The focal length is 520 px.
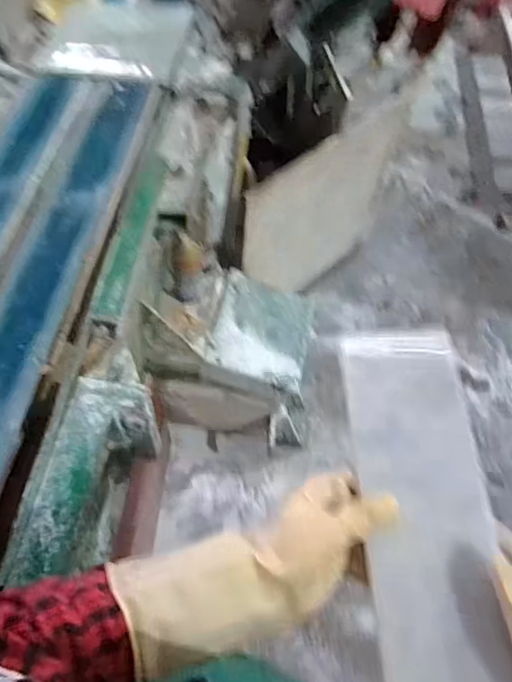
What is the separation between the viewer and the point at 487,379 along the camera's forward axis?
1.523 meters

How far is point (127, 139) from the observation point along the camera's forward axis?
928 mm

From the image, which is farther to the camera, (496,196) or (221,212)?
(496,196)

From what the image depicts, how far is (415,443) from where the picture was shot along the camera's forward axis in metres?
0.474

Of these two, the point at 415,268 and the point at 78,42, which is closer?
the point at 78,42

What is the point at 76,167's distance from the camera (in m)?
0.897

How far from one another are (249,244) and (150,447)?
560 mm

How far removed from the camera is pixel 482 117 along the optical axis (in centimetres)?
204.5

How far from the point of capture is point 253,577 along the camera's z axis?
40.1 cm

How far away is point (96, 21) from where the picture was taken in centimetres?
109.9

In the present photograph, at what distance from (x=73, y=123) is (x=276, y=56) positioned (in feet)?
1.864

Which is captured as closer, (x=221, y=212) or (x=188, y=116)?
(x=188, y=116)

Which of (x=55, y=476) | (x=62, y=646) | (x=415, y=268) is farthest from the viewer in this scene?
(x=415, y=268)

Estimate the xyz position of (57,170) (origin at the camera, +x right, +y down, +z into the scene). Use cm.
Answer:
(-36.0, -30.9, 88.9)

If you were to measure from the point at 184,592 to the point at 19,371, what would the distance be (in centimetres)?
43.2

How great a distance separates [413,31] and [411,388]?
6.698 feet

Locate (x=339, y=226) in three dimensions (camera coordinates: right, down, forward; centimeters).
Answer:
(22.1, -31.5, 143.3)

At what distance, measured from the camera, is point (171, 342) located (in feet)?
3.422

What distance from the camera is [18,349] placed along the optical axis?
2.296ft

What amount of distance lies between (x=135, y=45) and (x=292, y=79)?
437 mm

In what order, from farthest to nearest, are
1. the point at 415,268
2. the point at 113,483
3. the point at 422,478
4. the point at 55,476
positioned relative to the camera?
the point at 415,268 → the point at 113,483 → the point at 55,476 → the point at 422,478

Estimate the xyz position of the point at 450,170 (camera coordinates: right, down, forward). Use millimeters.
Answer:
(684, -611, 1910)

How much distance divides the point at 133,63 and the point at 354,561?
3.379 feet
